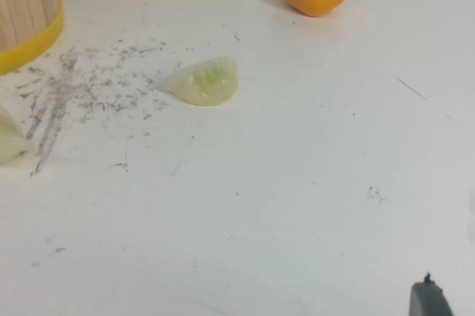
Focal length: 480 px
camera-to-pale yellowish-green dumpling @ (204, 83) distance: 349 mm
the pale yellowish-green dumpling @ (204, 83) physical width: 30 mm
the pale yellowish-green dumpling @ (204, 83) real-world length: 48 mm
